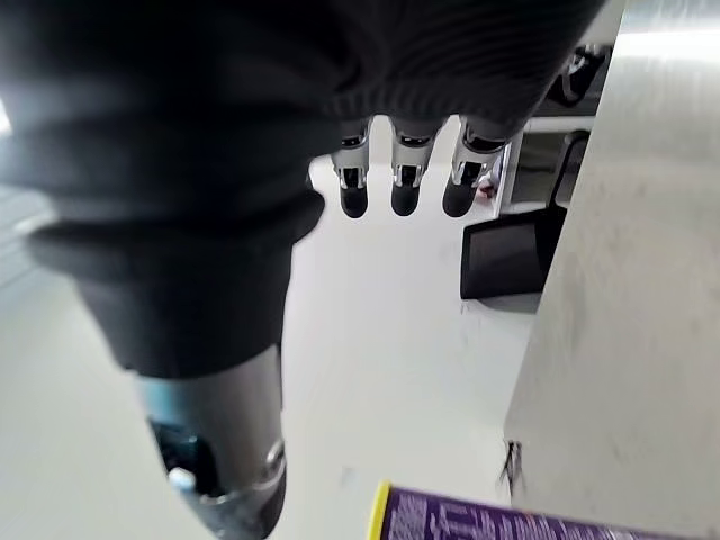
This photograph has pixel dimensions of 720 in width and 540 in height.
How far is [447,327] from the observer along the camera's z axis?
1.181 m

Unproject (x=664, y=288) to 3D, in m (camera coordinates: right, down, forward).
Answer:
(0.280, 0.004, 0.302)

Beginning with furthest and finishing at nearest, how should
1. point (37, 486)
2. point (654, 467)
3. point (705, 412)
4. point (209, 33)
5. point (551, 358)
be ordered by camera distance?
1. point (37, 486)
2. point (551, 358)
3. point (654, 467)
4. point (705, 412)
5. point (209, 33)

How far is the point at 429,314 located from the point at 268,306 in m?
1.198

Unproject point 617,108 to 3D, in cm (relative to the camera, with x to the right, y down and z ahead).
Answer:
(34.3, -22.6, 43.5)

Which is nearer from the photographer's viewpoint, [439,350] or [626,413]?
[626,413]

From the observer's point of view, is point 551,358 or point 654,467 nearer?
point 654,467

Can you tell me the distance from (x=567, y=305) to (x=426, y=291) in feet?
2.438

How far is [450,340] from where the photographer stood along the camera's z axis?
114.3 cm

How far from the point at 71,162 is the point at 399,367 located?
42.90 inches

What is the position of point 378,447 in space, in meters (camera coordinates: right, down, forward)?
(0.074, 0.441, 0.919)

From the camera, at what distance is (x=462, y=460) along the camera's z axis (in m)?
0.884

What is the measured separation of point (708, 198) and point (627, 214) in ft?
0.458

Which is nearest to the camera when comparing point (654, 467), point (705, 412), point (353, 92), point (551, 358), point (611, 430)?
point (353, 92)

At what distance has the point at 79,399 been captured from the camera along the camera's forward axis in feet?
3.351

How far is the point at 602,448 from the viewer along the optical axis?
0.389 meters

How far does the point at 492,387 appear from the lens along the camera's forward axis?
3.357ft

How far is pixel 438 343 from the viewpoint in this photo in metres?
1.138

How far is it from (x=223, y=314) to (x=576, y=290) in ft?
1.912

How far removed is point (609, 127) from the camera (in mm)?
457

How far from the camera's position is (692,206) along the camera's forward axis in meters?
0.273

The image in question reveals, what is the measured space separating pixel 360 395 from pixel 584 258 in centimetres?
71.6
